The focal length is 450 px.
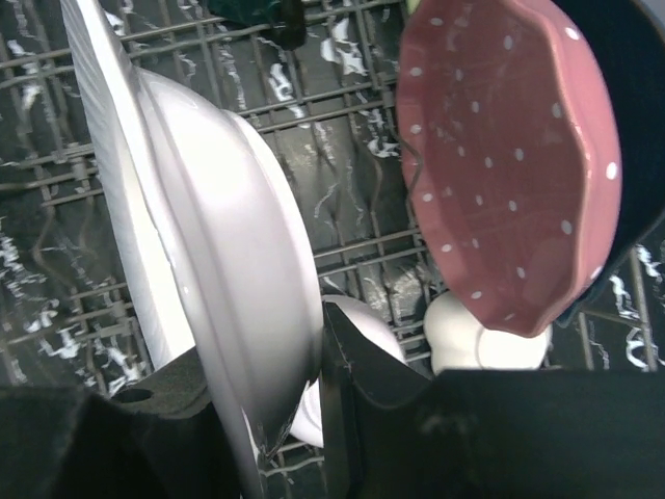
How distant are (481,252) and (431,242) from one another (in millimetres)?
56

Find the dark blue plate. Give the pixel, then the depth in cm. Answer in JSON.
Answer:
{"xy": [650, 125], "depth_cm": 22.7}

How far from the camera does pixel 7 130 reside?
302 mm

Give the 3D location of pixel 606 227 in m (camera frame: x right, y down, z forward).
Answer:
(0.106, -0.009, 0.184)

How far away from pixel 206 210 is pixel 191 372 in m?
0.032

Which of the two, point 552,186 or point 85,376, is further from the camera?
point 85,376

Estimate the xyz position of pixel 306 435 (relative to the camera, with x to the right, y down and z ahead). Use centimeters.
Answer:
(-1.8, 12.4, 29.8)

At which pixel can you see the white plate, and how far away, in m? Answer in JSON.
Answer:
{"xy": [214, 239], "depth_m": 0.086}

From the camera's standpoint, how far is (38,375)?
0.319 metres

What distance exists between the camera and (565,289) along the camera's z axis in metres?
0.199

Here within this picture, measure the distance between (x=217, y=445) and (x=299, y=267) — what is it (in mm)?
48

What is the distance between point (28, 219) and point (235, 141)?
0.289m

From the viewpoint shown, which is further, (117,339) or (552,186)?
(117,339)

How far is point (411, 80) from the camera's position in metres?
0.312

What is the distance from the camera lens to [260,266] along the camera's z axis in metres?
0.097

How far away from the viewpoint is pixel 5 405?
0.030 m

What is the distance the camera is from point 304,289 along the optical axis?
11.1 cm

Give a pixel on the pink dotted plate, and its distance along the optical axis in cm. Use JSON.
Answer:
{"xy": [505, 156], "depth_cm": 23.8}

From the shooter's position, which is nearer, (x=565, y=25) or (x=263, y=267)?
(x=263, y=267)

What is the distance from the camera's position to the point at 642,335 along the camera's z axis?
41.0cm
